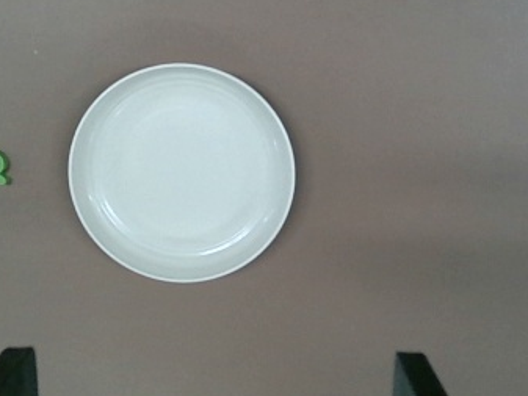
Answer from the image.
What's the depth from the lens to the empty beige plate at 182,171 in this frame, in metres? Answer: 0.551 metres
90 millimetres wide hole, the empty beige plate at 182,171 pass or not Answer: no
